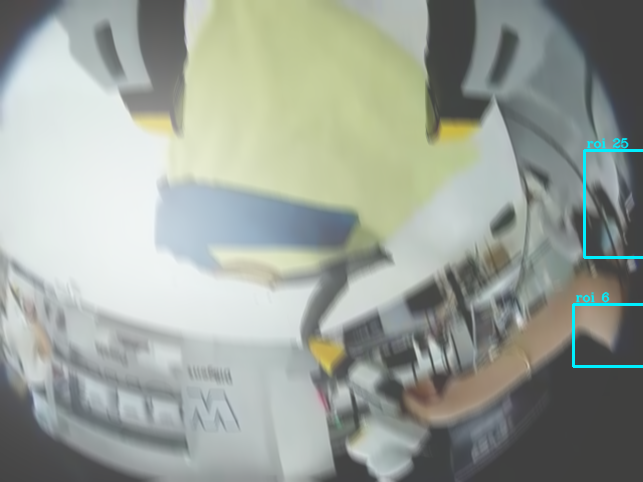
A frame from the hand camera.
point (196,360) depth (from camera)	1.86 m
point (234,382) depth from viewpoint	1.93 m
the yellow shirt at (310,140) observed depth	0.21 m
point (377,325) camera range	2.03 m
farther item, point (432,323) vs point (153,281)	point (432,323)
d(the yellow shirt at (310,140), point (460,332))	6.74 m
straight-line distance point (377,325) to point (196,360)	2.10 m
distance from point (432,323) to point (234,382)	2.64 m
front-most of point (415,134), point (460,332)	point (415,134)
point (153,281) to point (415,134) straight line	0.57 m
